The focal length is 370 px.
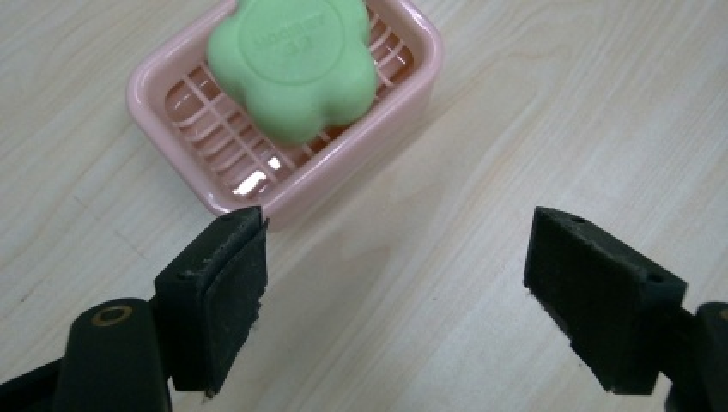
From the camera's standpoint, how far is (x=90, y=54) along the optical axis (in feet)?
0.602

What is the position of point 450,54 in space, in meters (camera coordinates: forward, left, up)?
(0.193, -0.045, 0.079)

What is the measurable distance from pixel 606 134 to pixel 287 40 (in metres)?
0.165

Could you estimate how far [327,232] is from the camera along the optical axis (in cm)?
17.7

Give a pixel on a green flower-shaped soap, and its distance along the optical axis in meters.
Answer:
(294, 62), 0.133 meters

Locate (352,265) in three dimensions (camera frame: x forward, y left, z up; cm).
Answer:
(17.5, 0.5, -2.8)

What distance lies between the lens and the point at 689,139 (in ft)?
0.635

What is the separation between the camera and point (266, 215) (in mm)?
145

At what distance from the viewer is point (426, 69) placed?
0.515 ft

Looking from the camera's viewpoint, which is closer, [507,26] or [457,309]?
[457,309]

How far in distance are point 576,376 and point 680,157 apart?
0.412 ft

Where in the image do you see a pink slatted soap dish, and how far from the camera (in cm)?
[163, 81], 15.6 cm

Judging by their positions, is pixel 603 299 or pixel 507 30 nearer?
pixel 603 299

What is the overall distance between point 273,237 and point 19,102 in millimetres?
140

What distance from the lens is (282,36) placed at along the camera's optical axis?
13.4 centimetres

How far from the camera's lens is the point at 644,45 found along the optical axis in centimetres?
19.9

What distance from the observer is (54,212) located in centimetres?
17.2

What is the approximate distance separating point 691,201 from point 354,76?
0.606 ft
